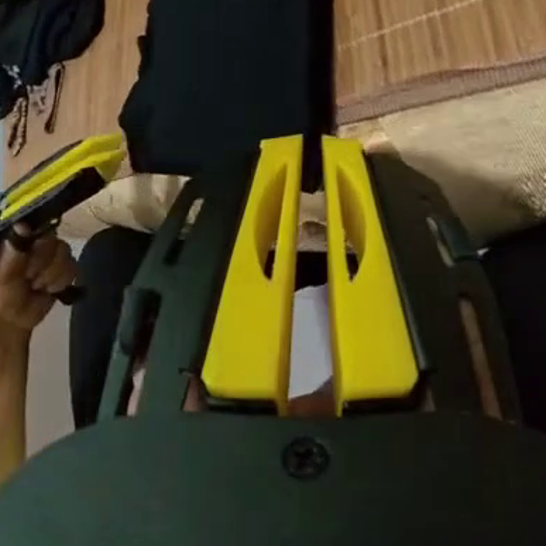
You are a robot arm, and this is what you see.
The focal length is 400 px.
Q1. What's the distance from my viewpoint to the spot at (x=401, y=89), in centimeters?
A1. 20.0 centimeters

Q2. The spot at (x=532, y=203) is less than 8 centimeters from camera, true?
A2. no

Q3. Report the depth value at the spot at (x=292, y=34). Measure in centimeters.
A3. 22.3 centimeters

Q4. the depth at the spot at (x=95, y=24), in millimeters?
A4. 522 millimeters

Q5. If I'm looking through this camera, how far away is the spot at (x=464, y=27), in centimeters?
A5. 16.2 centimeters

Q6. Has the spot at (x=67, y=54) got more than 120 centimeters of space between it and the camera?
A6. no

